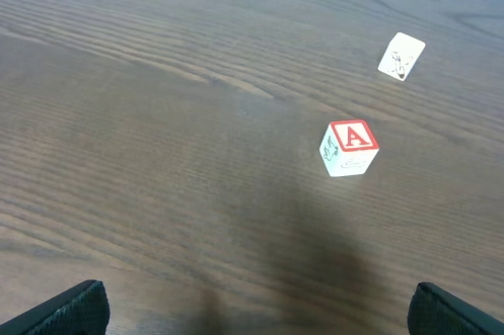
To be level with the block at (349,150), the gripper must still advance 14.6 cm.
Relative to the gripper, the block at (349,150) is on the right.
